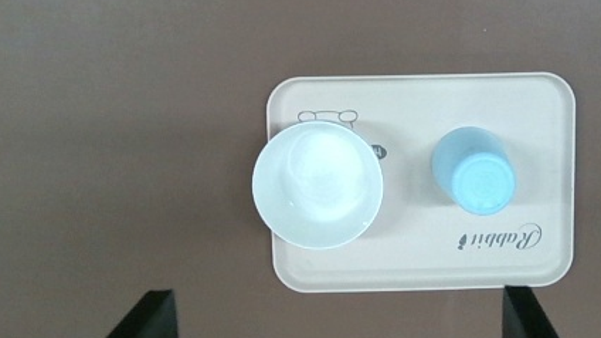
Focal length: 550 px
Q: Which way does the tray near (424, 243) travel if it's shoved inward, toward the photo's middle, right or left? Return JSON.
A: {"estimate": "left"}
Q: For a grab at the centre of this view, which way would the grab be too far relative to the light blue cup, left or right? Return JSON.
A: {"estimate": "left"}
